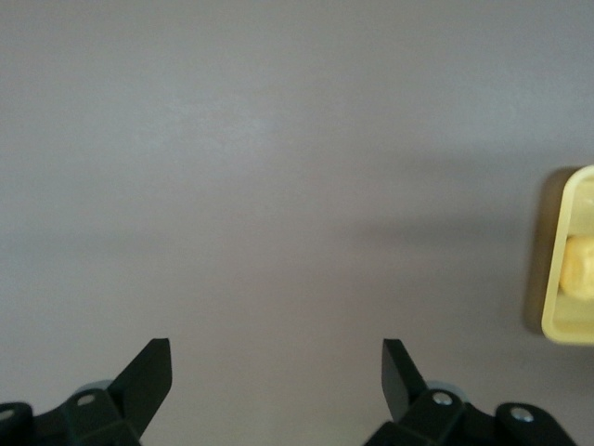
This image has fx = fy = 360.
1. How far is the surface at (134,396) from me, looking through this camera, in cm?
11.9 cm
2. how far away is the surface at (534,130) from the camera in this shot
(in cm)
49.4 cm
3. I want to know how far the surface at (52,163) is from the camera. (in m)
0.571 m
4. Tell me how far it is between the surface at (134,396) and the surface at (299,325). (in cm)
48.8 cm
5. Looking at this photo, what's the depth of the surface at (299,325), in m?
0.592 m
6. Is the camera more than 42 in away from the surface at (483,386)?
no
